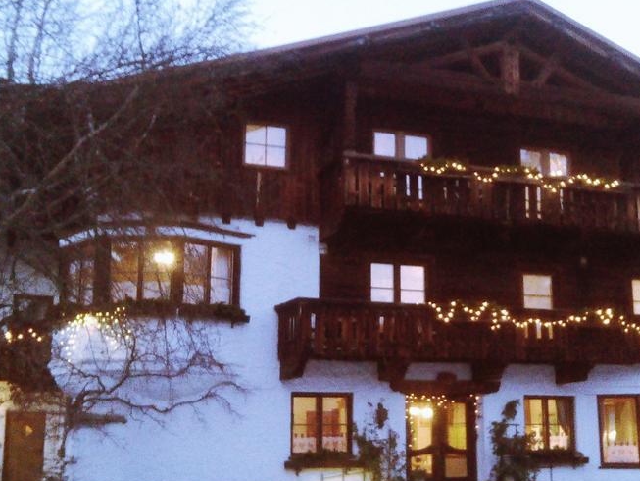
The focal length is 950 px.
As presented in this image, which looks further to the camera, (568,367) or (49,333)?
(568,367)

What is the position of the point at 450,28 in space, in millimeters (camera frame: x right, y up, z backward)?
(2793, 4523, -20318)

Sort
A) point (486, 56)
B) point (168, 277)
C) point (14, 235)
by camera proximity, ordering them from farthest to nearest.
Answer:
point (486, 56), point (168, 277), point (14, 235)

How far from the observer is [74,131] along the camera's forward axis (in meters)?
13.0

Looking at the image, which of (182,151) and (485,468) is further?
(485,468)

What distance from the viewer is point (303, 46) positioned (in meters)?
18.7

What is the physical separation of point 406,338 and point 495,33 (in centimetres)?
767

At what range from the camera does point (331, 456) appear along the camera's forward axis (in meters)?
18.5

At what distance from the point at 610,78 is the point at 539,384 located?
7544mm

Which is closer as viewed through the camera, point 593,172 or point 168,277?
point 168,277

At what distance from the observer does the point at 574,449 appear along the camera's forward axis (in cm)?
2043

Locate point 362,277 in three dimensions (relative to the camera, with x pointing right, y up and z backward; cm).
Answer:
(89, -77, -1995)

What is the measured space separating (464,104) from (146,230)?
31.9 feet

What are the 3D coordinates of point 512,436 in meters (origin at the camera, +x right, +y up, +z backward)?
(4.09, -4.16, -19.96)

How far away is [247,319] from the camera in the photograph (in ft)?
60.9

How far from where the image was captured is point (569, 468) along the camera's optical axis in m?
20.2

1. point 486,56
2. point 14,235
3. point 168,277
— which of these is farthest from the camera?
point 486,56

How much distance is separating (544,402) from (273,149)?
808cm

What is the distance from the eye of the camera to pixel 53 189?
14.1m

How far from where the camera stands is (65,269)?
1532cm

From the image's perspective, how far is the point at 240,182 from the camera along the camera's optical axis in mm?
19271

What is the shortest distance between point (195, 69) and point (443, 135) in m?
8.44

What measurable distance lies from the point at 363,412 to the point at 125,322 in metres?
6.01
